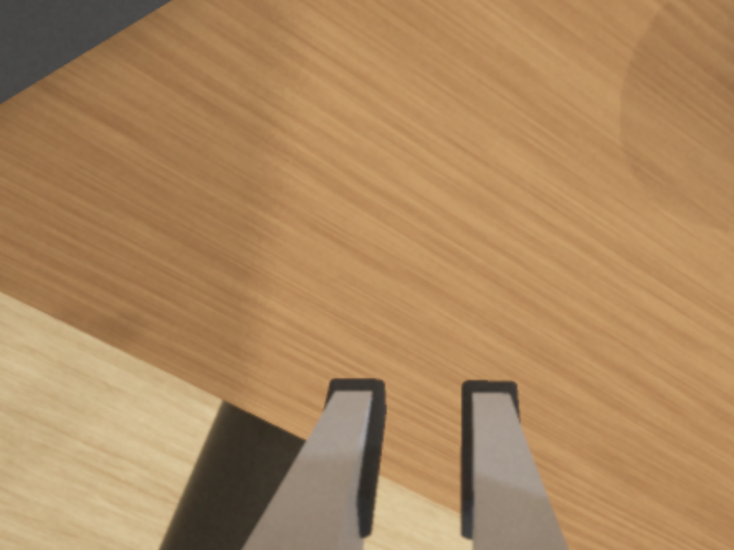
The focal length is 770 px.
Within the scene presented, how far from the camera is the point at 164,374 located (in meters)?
1.30

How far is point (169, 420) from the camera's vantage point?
1.36 meters

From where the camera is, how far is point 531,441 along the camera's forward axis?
289 millimetres

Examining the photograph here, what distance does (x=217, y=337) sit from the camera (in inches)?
11.03

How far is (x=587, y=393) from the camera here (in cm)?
27.1

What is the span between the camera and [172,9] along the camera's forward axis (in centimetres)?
21.4

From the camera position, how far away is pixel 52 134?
0.24 m

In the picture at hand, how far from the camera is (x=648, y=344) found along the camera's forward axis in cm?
25.5

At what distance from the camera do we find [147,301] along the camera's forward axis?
27.5 cm

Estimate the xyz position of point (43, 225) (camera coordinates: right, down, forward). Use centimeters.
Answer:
(-10.4, -1.6, 26.2)

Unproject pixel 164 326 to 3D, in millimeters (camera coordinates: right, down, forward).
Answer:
(-71, 18, 280)
